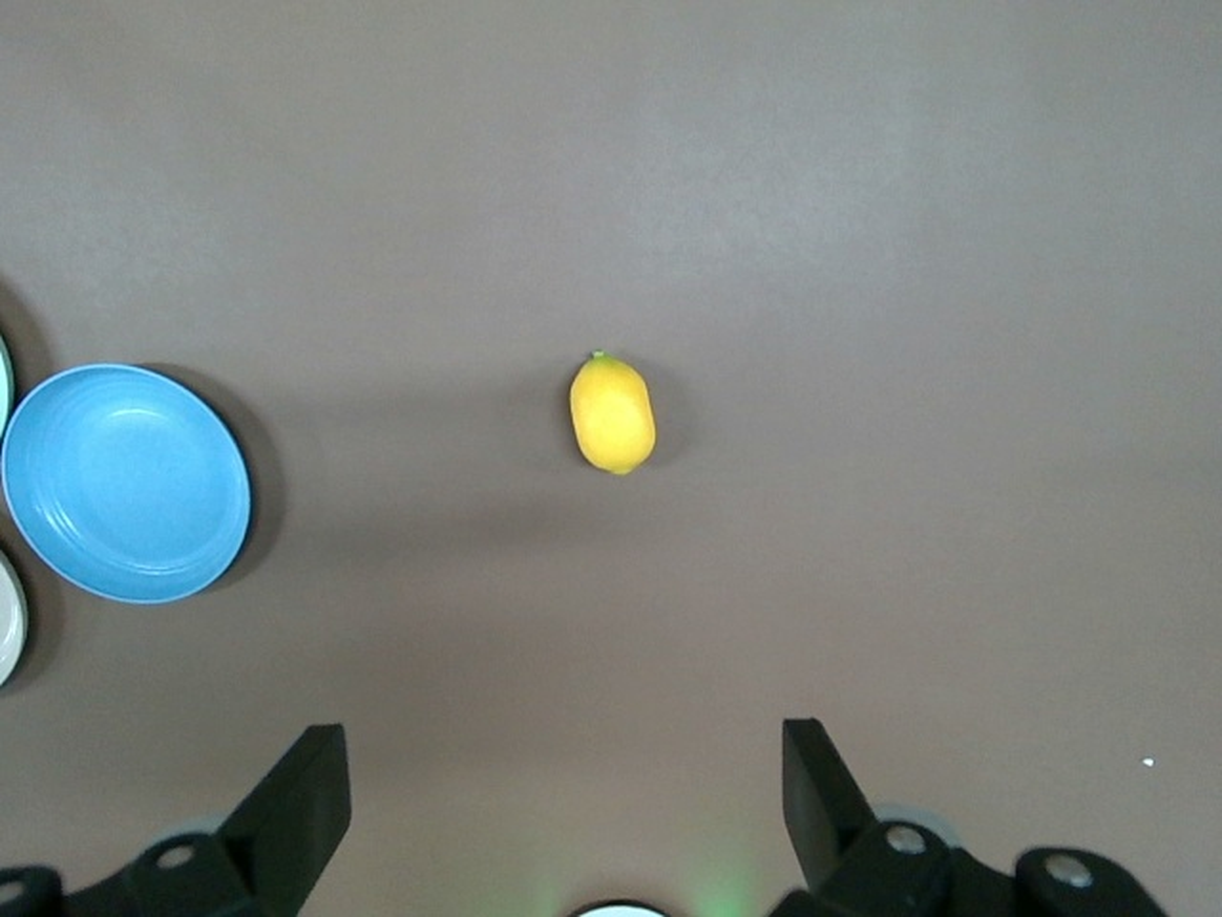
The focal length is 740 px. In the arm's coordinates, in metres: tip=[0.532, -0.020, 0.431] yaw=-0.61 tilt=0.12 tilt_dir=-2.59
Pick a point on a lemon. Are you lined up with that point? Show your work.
Lemon: at (613, 413)
Going straight down, the gripper lands at: (619, 430)
Gap right in the picture ≈ -0.004 m
Gap up in the picture ≈ 0.012 m
Picture right, in the arm's axes = (cos(yaw), sin(yaw)) = (cos(-0.61), sin(-0.61)) = (0.820, -0.573)
Picture up, in the arm's axes = (-sin(yaw), cos(yaw)) = (0.573, 0.820)
Move = gap right * picture right + gap up * picture up = -0.004 * (0.820, -0.573) + 0.012 * (0.573, 0.820) = (0.004, 0.012) m
Goal = tip + move = (0.532, -0.020) + (0.004, 0.012) = (0.536, -0.008) m
Length of the move = sqrt(0.004^2 + 0.012^2) = 0.013 m
Lined up (within 0.02 m)? 0.013 < 0.02, so yes
